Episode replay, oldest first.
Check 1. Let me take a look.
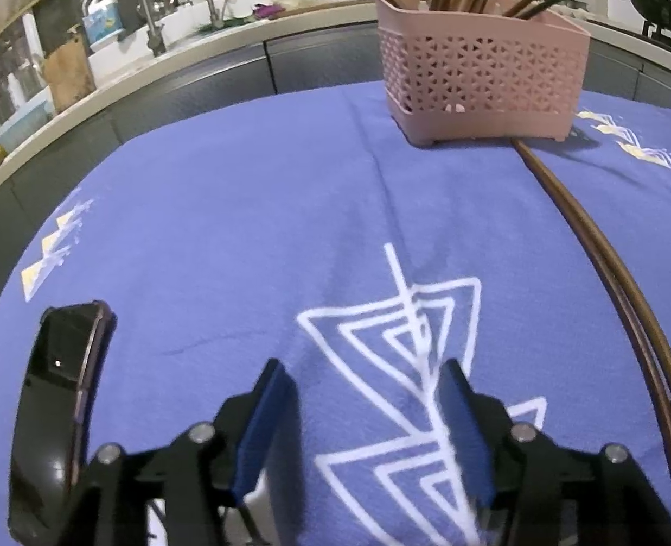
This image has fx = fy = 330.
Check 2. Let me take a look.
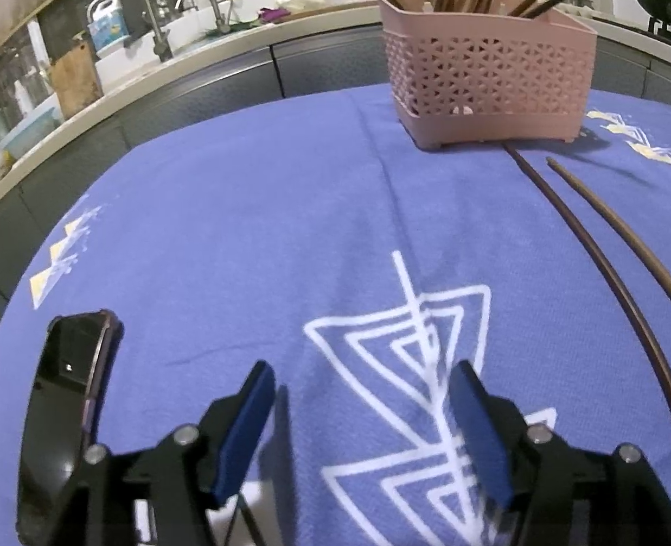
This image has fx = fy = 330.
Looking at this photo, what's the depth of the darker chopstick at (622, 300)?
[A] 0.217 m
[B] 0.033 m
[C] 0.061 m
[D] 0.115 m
D

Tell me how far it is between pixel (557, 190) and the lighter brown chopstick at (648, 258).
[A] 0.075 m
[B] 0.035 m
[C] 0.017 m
A

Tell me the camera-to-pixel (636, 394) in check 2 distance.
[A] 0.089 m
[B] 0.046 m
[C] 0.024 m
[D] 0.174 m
A

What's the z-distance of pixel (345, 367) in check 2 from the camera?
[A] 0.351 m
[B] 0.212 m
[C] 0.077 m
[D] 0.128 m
D

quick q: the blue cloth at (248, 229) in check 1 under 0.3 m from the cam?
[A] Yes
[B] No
A

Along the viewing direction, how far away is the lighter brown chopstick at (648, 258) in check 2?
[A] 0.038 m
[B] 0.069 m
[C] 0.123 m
C

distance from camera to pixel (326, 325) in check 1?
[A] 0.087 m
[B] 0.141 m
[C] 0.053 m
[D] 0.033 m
B

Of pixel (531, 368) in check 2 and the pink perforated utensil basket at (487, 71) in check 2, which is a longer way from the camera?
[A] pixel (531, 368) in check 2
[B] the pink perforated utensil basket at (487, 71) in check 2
B

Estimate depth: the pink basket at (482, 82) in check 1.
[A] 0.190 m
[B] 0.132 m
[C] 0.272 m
A

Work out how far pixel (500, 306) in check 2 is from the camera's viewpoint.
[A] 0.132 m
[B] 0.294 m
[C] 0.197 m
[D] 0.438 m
A

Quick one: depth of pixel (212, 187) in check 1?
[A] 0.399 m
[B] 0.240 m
B

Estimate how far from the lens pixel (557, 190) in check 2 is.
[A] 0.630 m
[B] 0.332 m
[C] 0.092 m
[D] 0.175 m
D

